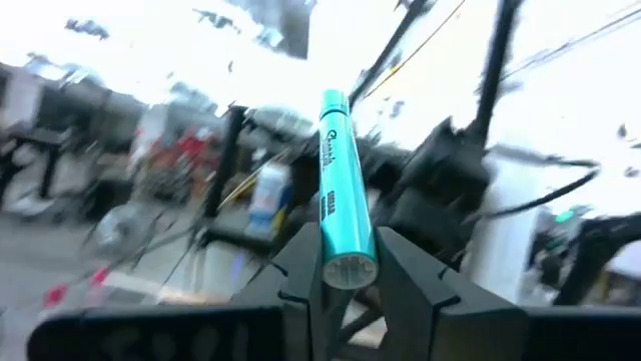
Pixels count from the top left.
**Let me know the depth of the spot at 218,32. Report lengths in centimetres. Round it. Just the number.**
389

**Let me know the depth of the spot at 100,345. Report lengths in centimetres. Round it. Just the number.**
4

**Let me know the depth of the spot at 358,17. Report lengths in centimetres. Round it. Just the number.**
326

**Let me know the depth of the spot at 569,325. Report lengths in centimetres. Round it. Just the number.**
4

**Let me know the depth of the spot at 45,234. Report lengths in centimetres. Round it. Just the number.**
320

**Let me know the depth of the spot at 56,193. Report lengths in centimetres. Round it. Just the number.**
367

